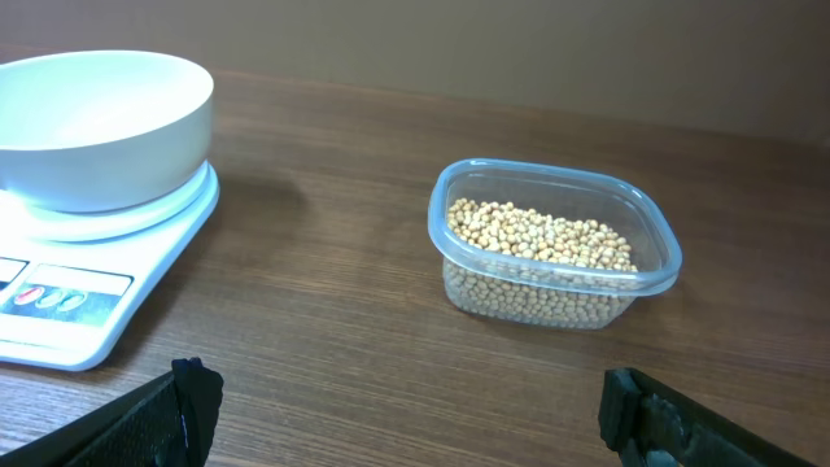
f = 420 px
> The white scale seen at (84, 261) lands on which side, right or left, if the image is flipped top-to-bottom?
Left
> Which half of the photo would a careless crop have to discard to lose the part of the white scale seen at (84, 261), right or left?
Left
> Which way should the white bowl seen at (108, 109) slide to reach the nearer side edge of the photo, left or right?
Left
